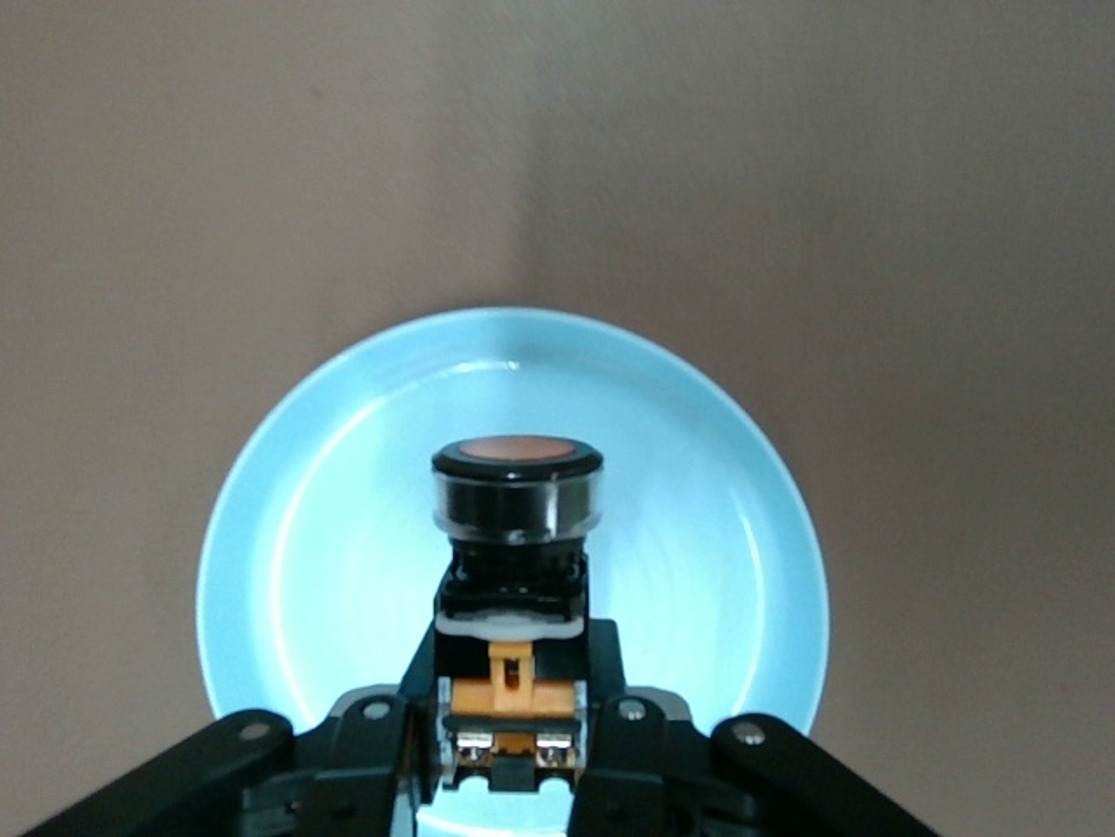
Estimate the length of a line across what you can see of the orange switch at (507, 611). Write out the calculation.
Real size ~ 2.7 cm
Edge pixels: (438, 611), (586, 611)
Size in the image = 586 - 438 = 148 px
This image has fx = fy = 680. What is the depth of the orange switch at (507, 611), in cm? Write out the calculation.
Distance = focal length * real size / size in the image = 680 * 2.7 / 148 = 12.4 cm
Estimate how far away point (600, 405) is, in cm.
20.3
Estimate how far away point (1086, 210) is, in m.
0.202
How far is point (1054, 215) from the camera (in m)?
0.203
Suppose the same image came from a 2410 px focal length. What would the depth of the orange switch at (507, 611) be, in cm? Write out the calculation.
Distance = focal length * real size / size in the image = 2410 * 2.7 / 148 = 44.0 cm
